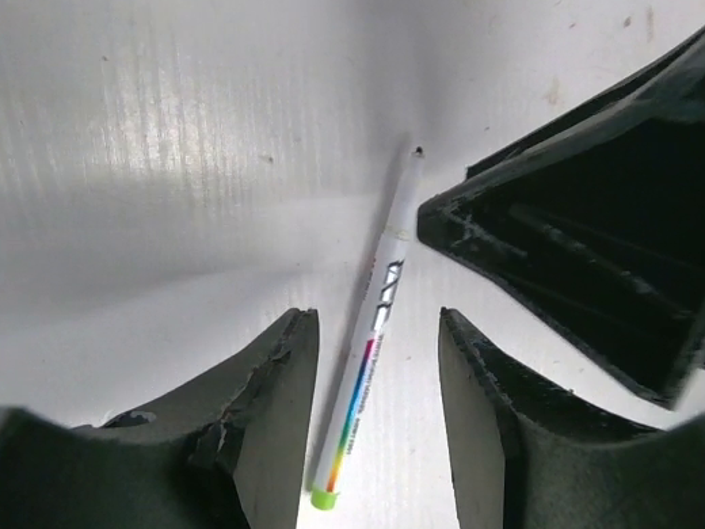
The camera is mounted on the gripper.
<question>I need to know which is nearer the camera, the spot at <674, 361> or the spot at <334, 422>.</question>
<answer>The spot at <674, 361>.</answer>
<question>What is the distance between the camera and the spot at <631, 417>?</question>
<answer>Approx. 29.5 centimetres.</answer>
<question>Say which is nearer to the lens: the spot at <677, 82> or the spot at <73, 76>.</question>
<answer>The spot at <677, 82>.</answer>
